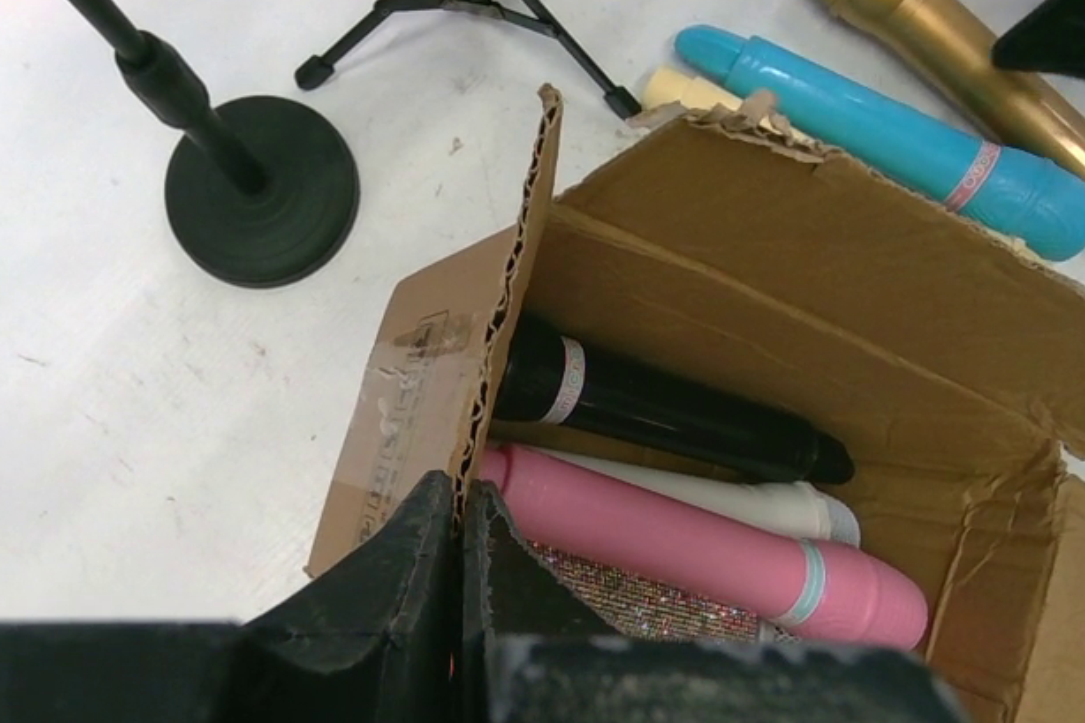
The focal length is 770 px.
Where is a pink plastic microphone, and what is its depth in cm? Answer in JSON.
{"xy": [813, 584], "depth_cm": 30.4}
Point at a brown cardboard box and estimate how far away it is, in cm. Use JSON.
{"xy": [734, 257], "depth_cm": 20.0}
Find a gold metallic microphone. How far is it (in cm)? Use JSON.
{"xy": [902, 7], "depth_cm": 39.9}
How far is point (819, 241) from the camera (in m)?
0.183
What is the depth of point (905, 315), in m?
0.213
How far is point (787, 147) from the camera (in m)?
0.148
